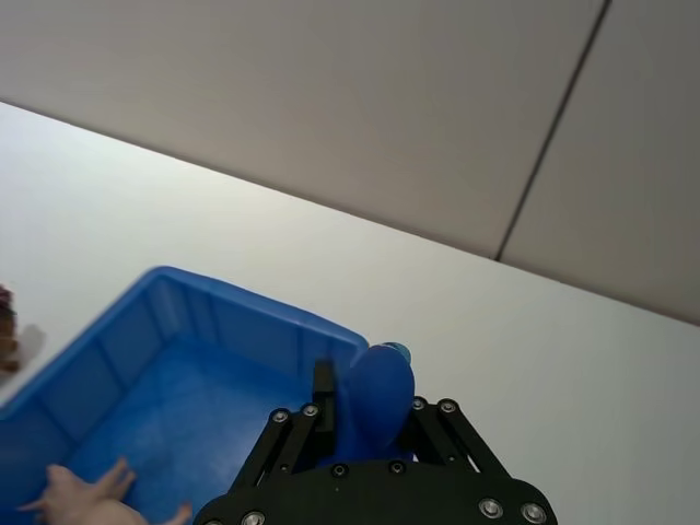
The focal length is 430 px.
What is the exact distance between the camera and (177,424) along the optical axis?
31.0cm

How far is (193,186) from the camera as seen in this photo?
524mm

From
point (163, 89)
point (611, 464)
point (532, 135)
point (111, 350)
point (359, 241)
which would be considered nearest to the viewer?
point (111, 350)

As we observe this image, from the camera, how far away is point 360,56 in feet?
1.342

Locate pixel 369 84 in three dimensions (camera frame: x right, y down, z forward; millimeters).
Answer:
(21, -176, 423)

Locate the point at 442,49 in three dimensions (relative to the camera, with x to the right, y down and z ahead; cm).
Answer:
(8.3, -18.8, 37.7)

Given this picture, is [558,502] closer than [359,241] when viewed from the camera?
Yes

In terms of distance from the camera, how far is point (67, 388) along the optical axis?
0.270 m

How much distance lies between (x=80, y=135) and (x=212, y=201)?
0.243 m

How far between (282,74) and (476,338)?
0.332m

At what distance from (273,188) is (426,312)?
0.264m

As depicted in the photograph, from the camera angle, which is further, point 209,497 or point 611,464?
point 611,464

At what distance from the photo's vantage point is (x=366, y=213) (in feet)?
1.713

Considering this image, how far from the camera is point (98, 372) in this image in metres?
0.293

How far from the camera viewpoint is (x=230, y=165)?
0.561 meters

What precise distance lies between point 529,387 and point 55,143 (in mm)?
632

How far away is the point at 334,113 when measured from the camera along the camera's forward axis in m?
0.457

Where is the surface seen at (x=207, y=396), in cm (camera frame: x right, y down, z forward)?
(-10.7, 10.2, 32.8)

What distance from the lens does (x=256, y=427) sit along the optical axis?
0.315 meters

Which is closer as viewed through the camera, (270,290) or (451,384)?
(451,384)

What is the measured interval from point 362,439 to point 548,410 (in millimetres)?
266

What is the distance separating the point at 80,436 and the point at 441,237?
388 millimetres

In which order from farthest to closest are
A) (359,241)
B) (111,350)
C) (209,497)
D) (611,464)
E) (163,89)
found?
(163,89), (359,241), (611,464), (111,350), (209,497)
